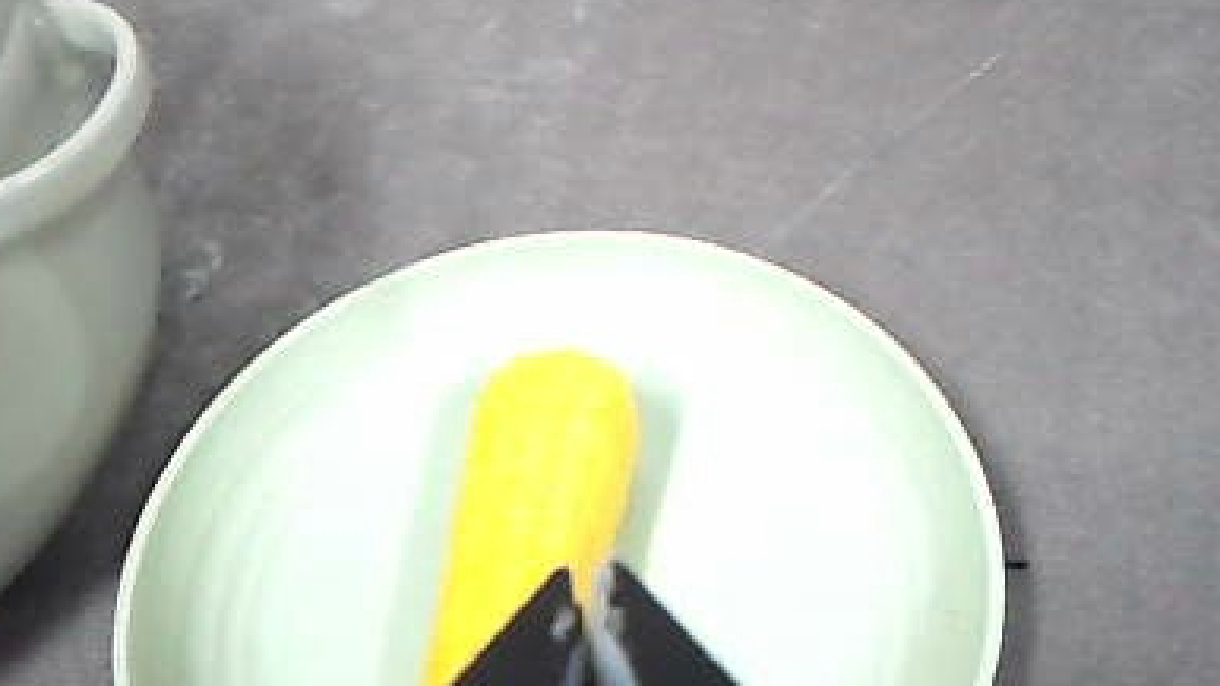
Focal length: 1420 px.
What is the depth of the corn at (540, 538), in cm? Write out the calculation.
Real size ~ 3.7 cm
Opposite edges: (452, 522), (611, 551)
Size in the image = sqrt((611 - 452)**2 + (551 - 522)**2) = 162 px
Distance from the camera = focal length * real size / size in the image = 1420 * 3.7 / 162 = 32.4 cm
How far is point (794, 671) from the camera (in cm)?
32.4
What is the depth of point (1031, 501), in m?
0.352
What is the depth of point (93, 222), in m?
0.329
